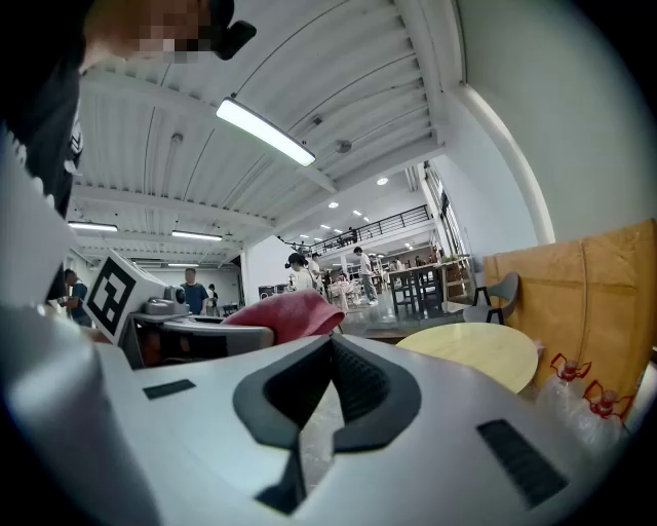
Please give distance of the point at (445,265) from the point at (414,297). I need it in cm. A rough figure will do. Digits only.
81

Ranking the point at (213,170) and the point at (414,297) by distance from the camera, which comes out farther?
point at (414,297)

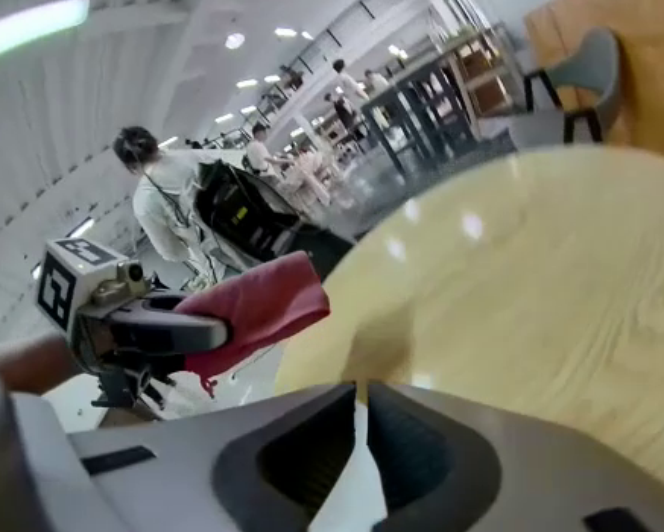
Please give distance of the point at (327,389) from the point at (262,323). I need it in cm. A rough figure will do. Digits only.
12

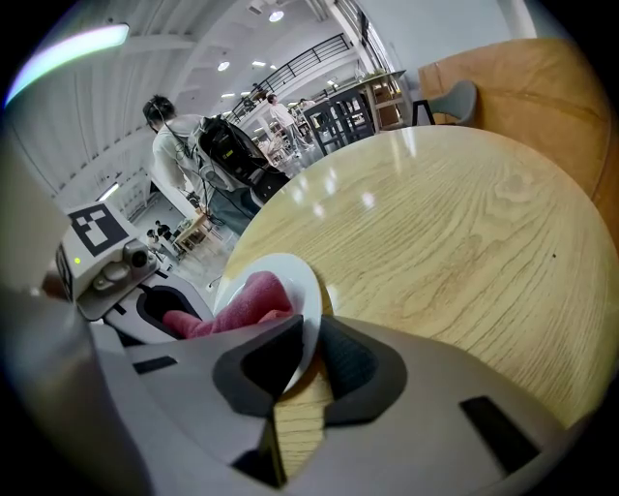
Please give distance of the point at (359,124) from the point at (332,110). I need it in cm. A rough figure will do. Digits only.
70

